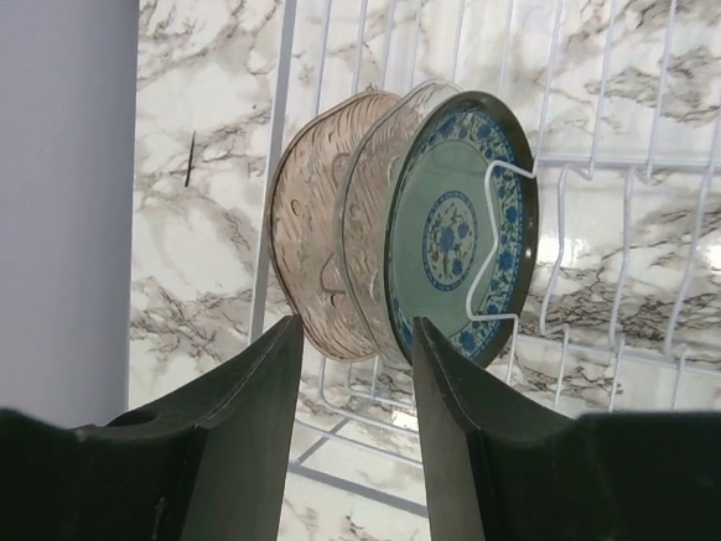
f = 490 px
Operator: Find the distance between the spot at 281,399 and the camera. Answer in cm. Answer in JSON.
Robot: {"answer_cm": 11.2}
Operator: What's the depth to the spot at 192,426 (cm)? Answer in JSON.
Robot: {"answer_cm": 6.8}
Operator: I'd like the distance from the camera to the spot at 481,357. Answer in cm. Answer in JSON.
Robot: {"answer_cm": 27.8}
